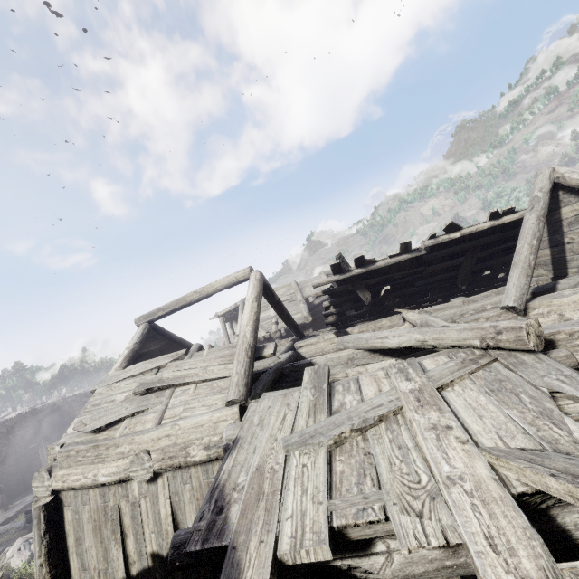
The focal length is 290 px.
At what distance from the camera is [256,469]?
3.61m

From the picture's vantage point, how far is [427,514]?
233 centimetres

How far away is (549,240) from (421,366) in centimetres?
810

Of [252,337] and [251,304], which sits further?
[251,304]

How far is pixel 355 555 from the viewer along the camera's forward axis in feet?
9.04

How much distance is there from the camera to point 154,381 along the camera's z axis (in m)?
6.93

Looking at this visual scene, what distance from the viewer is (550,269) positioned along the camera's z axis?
31.2 feet

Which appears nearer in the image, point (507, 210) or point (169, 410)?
point (169, 410)

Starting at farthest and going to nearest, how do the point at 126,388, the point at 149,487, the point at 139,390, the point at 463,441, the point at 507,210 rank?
the point at 507,210 → the point at 126,388 → the point at 139,390 → the point at 149,487 → the point at 463,441

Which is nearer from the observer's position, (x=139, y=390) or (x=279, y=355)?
(x=139, y=390)

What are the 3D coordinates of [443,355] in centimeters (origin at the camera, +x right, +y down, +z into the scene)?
(256, 110, 481)

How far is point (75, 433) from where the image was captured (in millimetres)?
6699

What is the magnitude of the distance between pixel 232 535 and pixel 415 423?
7.30 feet

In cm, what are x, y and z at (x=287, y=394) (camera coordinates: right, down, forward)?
(-4, 189, 518)

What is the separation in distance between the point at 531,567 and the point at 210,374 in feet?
19.2

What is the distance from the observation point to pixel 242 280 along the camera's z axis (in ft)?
32.2

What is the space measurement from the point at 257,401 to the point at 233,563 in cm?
282

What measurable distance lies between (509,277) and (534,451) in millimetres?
5795

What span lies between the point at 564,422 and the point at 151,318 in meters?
11.2

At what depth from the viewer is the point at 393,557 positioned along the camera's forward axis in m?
2.67

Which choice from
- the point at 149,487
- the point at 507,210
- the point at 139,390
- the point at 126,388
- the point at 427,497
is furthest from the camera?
the point at 507,210

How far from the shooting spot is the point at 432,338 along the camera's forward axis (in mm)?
5242

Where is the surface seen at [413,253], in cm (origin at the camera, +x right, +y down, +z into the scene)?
(423, -122, 984)
